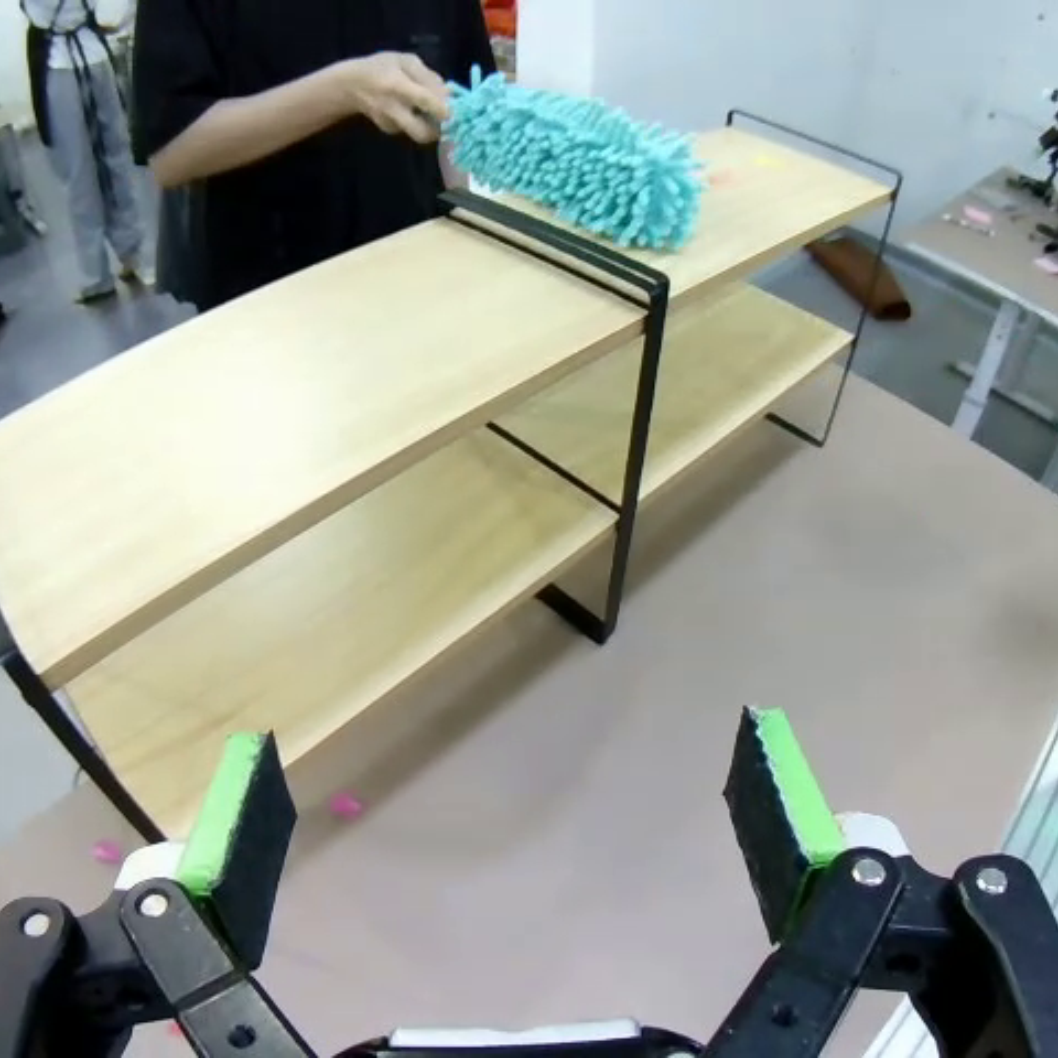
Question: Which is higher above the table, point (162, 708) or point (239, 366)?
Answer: point (239, 366)

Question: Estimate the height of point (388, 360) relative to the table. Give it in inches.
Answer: 13.5

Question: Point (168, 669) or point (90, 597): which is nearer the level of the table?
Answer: point (168, 669)

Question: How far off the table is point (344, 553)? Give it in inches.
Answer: 6.4

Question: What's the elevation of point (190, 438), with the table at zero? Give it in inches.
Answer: 13.5

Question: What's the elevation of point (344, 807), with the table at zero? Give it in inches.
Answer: 0.0

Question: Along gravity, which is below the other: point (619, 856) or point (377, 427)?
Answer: point (619, 856)

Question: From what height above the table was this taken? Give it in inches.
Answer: 23.1

